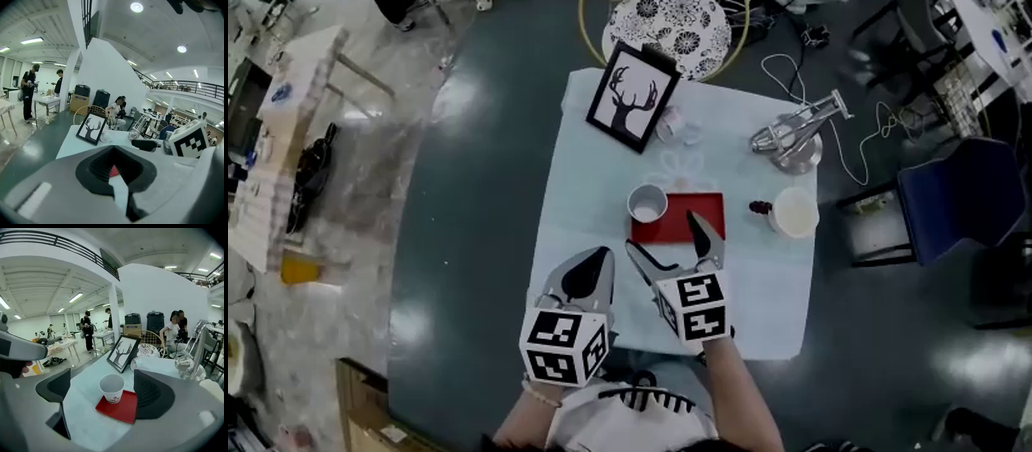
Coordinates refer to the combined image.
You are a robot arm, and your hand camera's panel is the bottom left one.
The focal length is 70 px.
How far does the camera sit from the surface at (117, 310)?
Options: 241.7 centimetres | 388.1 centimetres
241.7 centimetres
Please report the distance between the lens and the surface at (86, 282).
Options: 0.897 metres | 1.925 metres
1.925 metres
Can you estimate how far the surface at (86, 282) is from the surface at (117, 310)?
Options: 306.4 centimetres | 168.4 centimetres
168.4 centimetres
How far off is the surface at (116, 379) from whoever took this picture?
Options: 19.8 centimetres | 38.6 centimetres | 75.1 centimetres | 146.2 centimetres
19.8 centimetres
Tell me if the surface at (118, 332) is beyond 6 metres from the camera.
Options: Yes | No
No
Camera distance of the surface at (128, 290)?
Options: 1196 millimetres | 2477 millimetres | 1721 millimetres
2477 millimetres
